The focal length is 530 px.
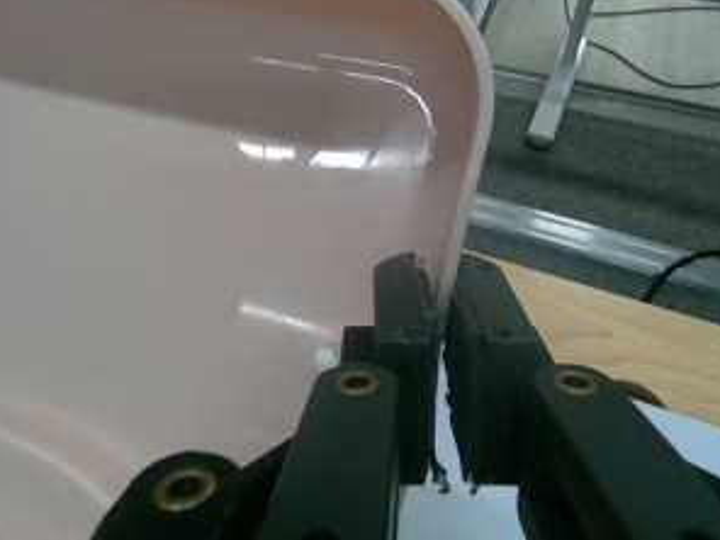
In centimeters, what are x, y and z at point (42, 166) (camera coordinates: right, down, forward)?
(-11.3, -3.7, 19.5)

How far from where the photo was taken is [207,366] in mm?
175

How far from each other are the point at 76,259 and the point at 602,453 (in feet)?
0.610

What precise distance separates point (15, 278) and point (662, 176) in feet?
4.659

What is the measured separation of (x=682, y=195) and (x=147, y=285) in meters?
1.374

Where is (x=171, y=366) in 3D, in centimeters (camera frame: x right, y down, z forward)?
(-6.2, 3.2, 17.9)

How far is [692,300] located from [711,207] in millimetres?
288

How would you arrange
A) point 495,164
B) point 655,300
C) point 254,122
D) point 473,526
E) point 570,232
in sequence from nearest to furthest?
point 254,122
point 473,526
point 655,300
point 570,232
point 495,164

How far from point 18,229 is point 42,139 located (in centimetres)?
3.4

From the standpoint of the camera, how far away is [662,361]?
31.3cm

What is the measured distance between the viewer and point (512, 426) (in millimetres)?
77

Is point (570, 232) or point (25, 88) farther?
point (570, 232)

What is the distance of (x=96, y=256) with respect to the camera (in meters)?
0.189

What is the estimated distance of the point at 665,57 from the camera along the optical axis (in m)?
1.560

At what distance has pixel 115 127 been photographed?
189mm

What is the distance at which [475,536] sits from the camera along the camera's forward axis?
0.808ft

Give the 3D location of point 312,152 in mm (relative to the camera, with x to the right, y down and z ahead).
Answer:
(-15, -38, 171)

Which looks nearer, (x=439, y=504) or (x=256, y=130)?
(x=256, y=130)

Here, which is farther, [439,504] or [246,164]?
[439,504]

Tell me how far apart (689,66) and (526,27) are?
19.95 inches

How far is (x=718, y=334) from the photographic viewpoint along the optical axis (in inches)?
12.68

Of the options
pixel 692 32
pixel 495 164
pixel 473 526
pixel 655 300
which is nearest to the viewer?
pixel 473 526

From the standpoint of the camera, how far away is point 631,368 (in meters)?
0.312
